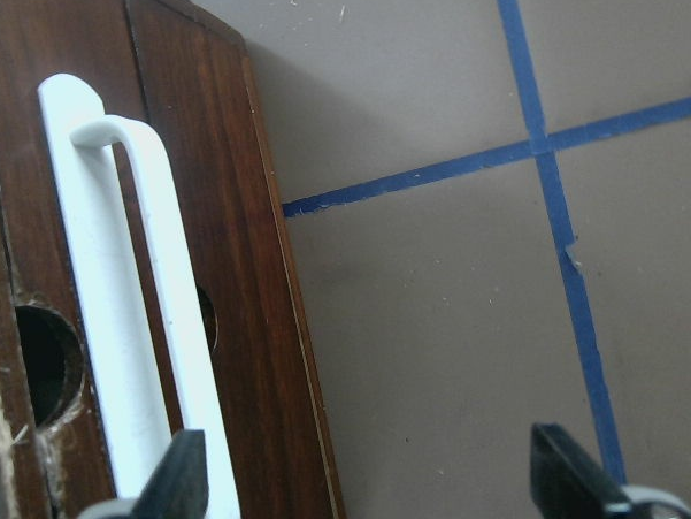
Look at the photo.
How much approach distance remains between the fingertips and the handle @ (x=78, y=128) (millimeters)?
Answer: 45 mm
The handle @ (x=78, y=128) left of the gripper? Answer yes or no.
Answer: Yes
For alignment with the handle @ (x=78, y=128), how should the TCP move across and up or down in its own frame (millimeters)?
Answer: 103 mm left and 97 mm up
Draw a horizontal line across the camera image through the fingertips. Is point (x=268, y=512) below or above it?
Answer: Below
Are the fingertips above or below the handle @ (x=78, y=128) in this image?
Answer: Below
